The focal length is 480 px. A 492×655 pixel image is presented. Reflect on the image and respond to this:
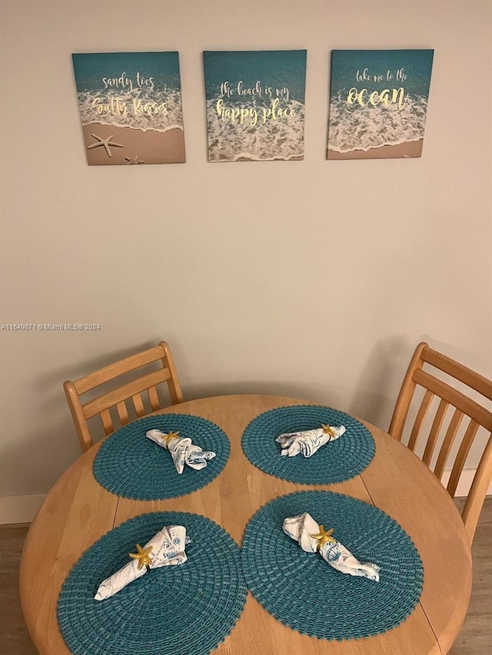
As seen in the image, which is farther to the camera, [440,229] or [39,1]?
[440,229]

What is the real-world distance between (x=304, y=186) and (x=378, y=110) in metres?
0.35

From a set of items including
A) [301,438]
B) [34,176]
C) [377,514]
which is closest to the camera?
[377,514]

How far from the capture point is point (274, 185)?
5.73 ft

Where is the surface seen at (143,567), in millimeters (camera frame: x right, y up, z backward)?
(-221, -518, -1033)

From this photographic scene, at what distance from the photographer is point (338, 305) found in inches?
76.1

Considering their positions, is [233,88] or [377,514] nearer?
[377,514]

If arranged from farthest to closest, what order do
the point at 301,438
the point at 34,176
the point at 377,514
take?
the point at 34,176 → the point at 301,438 → the point at 377,514

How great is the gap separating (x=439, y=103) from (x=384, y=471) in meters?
1.27

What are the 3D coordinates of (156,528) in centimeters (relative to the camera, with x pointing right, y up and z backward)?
(-22, -49, -118)

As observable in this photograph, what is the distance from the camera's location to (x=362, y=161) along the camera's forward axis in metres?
1.73

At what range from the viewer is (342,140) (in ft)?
5.56

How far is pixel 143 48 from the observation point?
157cm

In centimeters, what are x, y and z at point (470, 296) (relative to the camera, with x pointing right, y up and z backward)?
(92, 13, -197)

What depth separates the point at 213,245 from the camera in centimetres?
181

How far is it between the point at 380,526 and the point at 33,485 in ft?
5.44

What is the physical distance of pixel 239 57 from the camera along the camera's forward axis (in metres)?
1.58

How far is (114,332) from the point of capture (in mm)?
1924

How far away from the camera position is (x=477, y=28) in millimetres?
1610

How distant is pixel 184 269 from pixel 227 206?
291mm

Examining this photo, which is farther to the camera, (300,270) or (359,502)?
(300,270)

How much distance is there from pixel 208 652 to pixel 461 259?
162 cm

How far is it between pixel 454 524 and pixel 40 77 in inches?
71.6
